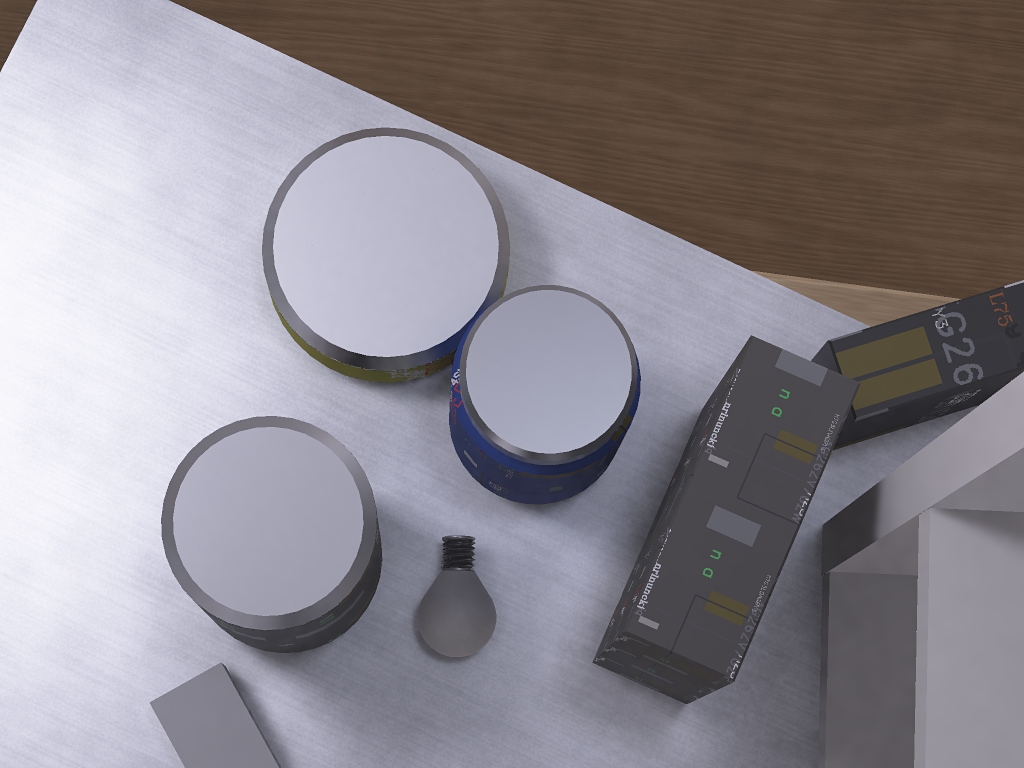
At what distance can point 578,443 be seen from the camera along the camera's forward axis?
34.93 inches

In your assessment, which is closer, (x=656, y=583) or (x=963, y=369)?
(x=656, y=583)

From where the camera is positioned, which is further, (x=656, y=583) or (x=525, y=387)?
(x=525, y=387)

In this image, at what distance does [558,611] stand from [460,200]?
0.481 ft

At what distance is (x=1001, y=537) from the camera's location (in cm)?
78.1

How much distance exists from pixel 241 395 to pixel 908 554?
24.4cm

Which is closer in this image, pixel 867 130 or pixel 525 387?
pixel 525 387

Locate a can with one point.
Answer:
[384,253]

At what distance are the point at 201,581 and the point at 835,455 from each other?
0.823 ft

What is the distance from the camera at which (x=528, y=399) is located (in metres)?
0.889

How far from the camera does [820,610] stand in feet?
3.248

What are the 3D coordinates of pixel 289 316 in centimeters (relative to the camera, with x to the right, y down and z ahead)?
(-7.6, -2.3, 96.7)

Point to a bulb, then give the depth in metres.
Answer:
[457,604], 0.960 metres

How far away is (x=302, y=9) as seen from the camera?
1772mm

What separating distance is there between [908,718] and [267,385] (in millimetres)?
250

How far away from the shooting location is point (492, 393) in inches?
35.00

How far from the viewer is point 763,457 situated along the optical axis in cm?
84.2

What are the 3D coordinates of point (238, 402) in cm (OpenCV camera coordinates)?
(-9.6, 0.6, 99.5)

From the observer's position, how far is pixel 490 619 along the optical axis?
96.5 cm
